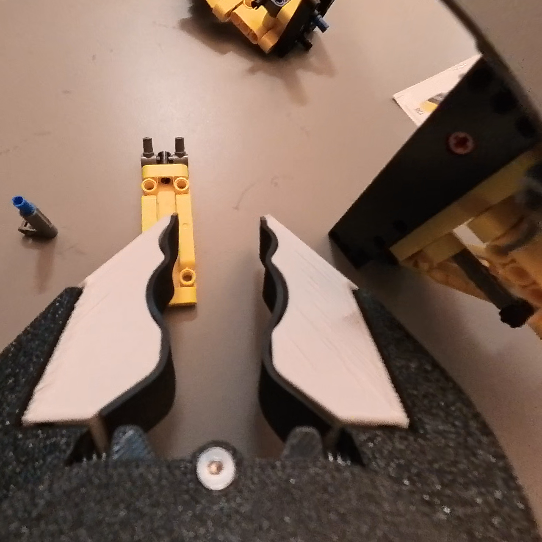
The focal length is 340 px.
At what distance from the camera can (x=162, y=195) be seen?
16.5 cm

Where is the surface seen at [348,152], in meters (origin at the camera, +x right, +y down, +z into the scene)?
(0.043, -0.070, 0.202)

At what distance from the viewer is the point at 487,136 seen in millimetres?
98

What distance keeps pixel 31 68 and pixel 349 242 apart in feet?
0.660

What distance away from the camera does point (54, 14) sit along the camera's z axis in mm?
184

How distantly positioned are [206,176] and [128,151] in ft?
0.145

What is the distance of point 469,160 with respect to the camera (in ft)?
0.346

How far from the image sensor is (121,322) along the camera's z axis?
7.9cm

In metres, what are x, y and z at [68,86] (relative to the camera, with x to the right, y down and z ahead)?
(-0.116, -0.106, 0.173)

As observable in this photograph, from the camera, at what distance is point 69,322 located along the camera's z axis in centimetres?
7.7

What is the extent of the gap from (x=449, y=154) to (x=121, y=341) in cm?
10.6

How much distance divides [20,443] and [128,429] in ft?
0.060

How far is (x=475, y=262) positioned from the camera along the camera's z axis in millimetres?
137

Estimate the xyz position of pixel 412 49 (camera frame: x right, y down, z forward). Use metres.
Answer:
(0.093, -0.152, 0.238)

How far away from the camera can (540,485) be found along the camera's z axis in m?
0.171

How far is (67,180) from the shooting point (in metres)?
0.159
